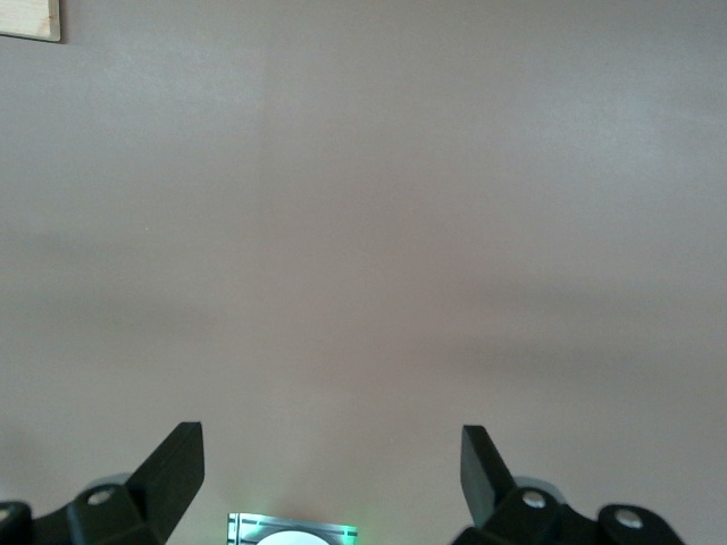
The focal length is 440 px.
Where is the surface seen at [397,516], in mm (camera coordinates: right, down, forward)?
(46, 364, 657)

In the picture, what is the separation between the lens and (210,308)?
1.899ft

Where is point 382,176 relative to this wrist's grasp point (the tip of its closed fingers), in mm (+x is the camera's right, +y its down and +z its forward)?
(30, -178, 368)

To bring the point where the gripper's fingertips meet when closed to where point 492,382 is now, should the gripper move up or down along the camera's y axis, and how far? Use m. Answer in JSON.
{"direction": "down", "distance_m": 0.087}

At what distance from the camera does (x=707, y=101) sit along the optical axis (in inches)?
19.80

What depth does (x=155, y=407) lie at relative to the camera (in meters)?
0.619

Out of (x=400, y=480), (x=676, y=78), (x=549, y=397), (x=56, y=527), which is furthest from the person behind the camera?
(x=400, y=480)

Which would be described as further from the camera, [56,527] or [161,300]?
[161,300]

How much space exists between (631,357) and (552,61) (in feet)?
1.283

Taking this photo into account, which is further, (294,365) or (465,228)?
(294,365)

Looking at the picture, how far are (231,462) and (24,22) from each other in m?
0.606

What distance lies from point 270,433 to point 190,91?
1.512ft

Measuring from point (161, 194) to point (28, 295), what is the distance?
0.777 ft

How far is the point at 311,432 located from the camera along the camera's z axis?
24.52 inches

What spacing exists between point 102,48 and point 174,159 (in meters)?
0.143

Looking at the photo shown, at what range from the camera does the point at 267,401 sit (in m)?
0.612

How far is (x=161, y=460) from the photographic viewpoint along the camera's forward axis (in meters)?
0.122

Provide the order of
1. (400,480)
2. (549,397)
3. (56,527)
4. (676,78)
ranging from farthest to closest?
1. (400,480)
2. (549,397)
3. (676,78)
4. (56,527)

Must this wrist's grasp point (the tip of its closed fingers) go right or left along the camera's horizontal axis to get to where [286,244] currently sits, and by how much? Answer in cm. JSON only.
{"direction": "left", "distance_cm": 8.9}

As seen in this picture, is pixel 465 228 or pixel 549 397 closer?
pixel 465 228

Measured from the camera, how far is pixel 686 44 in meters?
0.489

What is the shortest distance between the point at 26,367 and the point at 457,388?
0.599 metres

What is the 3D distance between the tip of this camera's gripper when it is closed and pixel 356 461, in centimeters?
51.6

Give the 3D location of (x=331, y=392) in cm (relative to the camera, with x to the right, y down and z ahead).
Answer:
(-4.9, 16.3, 60.6)

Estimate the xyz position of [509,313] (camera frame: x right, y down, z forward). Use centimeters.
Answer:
(18.7, 5.2, 57.3)

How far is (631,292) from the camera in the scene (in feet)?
1.843

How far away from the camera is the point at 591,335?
57.8 centimetres
